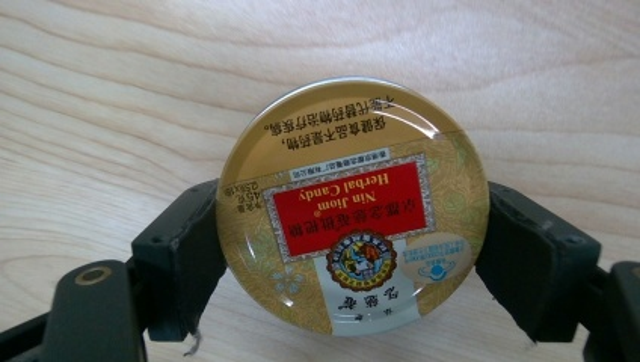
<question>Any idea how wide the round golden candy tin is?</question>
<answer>I'd say 2.5 inches.</answer>
